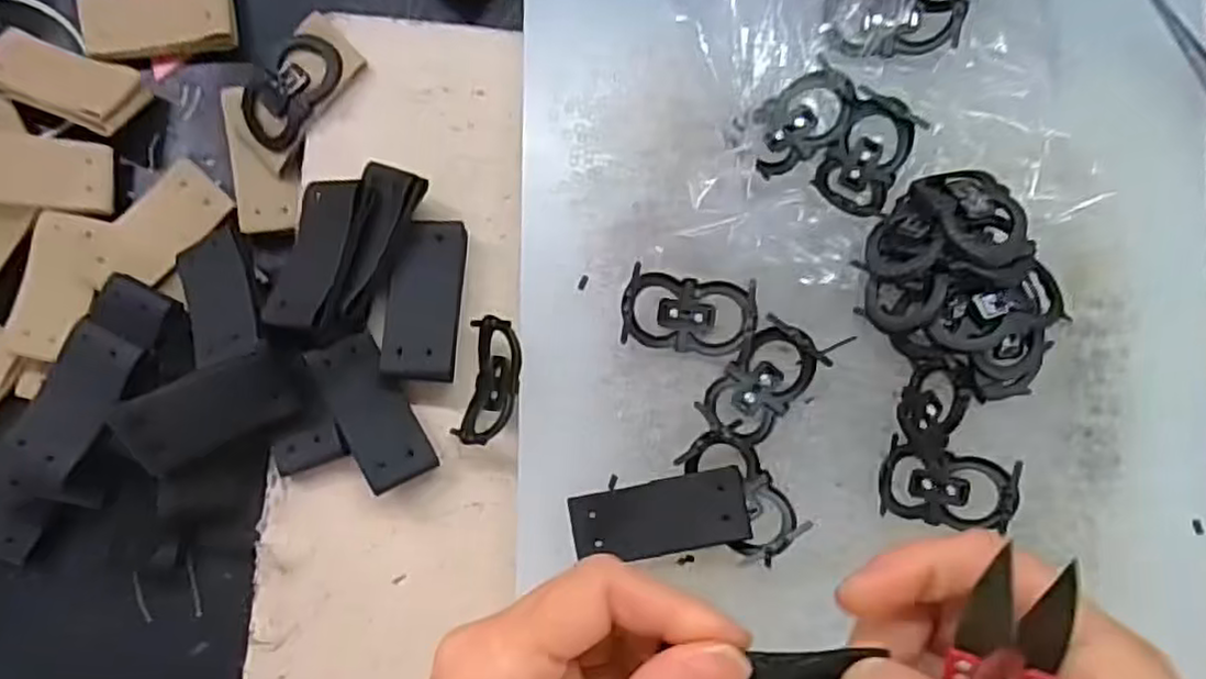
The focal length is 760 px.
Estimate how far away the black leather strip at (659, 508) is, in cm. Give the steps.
Opposite edges: (571, 535), (746, 501)
True span: about 6.4 cm
Apparent span = sqrt((746 - 571)^2 + (535 - 501)^2) = 178 px
Distance = focal length * true span / apparent span = 760 * 6.4 / 178 = 27.3 cm
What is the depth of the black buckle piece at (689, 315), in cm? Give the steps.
Opposite edges: (620, 302), (757, 324)
True span: about 5.0 cm
Apparent span = sqrt((757 - 620)^2 + (324 - 302)^2) = 139 px
Distance = focal length * true span / apparent span = 760 * 5.0 / 139 = 27.3 cm
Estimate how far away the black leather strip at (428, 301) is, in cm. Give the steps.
Opposite edges: (431, 221), (413, 381)
True span: about 6.1 cm
Apparent span = sqrt((431 - 413)^2 + (381 - 221)^2) = 161 px
Distance = focal length * true span / apparent span = 760 * 6.1 / 161 = 28.8 cm
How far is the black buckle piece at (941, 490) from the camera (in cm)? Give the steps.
Opposite edges: (879, 473), (1020, 503)
True span: about 5.2 cm
Apparent span = sqrt((1020 - 879)^2 + (503 - 473)^2) = 144 px
Distance = focal length * true span / apparent span = 760 * 5.2 / 144 = 27.4 cm
